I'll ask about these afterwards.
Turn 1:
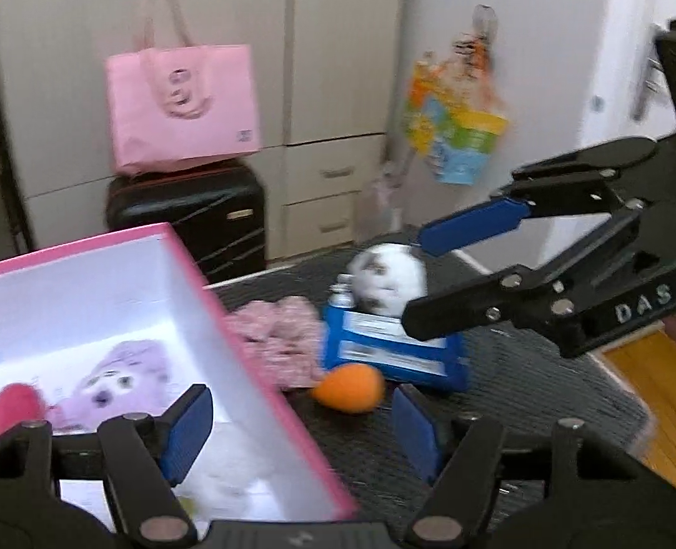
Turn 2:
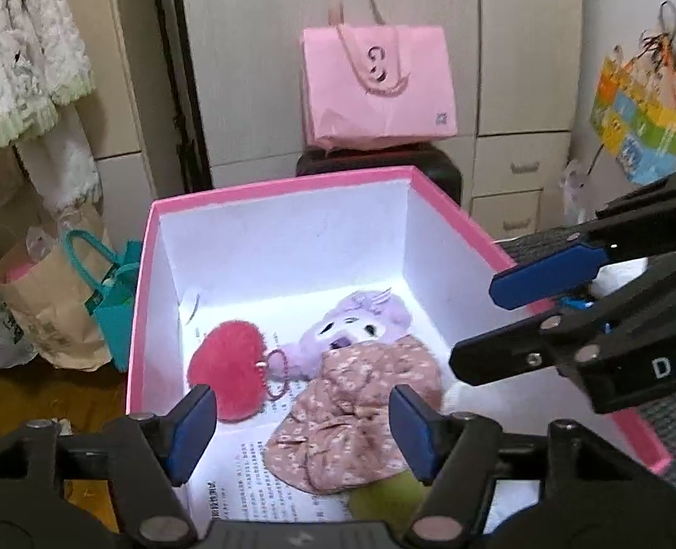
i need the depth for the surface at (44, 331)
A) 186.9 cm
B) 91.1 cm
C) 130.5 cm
B) 91.1 cm
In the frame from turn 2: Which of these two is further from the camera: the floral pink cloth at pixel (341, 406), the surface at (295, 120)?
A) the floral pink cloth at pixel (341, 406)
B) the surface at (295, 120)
B) the surface at (295, 120)
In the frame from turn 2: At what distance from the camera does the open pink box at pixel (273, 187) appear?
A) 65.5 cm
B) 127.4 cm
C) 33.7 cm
C) 33.7 cm
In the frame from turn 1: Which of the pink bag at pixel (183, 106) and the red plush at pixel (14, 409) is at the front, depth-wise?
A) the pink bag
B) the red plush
B) the red plush
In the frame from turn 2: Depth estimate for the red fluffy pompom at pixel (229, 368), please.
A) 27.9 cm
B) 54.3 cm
A) 27.9 cm
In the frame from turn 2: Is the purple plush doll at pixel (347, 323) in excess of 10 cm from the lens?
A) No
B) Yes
B) Yes
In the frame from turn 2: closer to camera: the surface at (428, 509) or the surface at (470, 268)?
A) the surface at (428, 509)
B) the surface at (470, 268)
A) the surface at (428, 509)
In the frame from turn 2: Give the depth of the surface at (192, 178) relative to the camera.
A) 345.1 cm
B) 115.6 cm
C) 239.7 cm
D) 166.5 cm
B) 115.6 cm
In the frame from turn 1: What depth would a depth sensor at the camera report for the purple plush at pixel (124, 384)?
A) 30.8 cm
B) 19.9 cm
A) 30.8 cm
